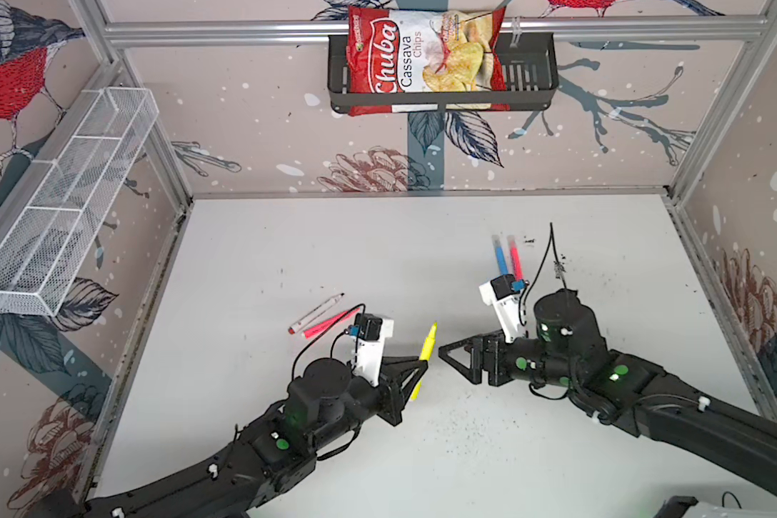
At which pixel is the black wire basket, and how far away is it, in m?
(530, 62), 0.961 m
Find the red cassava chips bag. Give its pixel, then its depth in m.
(393, 48), 0.890 m
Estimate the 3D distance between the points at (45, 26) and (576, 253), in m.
1.05
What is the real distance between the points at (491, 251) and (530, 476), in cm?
45.5
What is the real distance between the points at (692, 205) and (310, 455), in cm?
108.8
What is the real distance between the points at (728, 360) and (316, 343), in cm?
80.9
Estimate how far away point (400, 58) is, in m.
0.90
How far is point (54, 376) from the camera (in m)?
0.84
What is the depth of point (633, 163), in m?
1.23
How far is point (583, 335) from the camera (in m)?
0.61
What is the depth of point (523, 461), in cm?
85.1
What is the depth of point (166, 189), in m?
1.21
